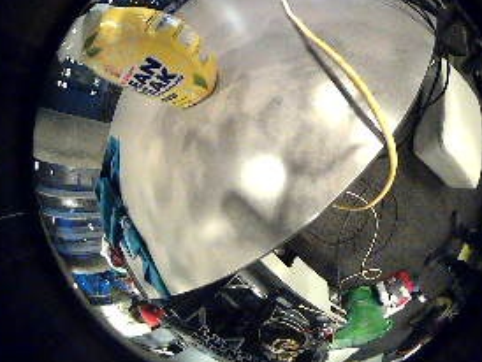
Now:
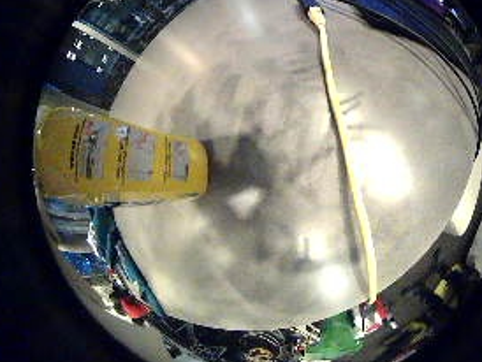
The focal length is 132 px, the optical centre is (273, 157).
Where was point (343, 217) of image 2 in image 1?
[311, 55]
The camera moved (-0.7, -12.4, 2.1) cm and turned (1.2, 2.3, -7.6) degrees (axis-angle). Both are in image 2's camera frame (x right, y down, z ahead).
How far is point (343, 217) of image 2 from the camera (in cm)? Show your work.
Same point in image 1: (311, 55)
Lens distortion: too large to triangulate
Depth ≈ 7.9 cm
